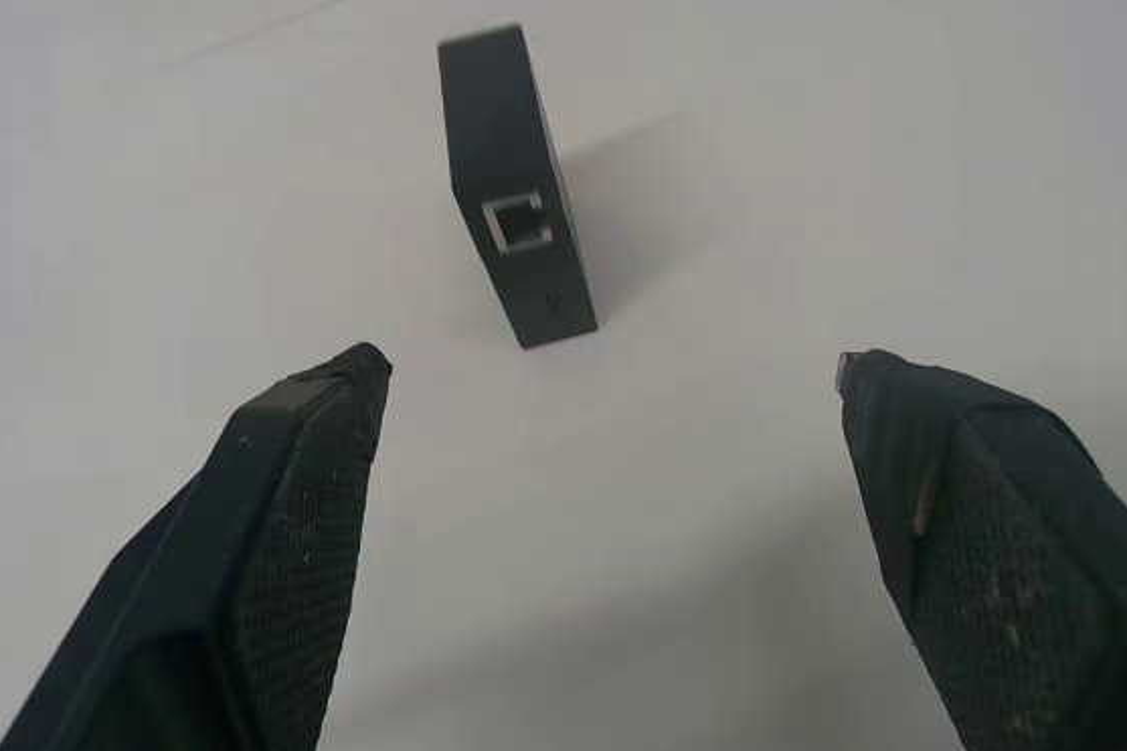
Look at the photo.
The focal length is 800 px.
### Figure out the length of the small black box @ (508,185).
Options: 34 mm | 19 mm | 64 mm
64 mm

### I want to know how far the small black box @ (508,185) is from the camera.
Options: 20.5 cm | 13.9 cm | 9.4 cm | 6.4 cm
13.9 cm

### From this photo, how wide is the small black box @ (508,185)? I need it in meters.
0.018 m

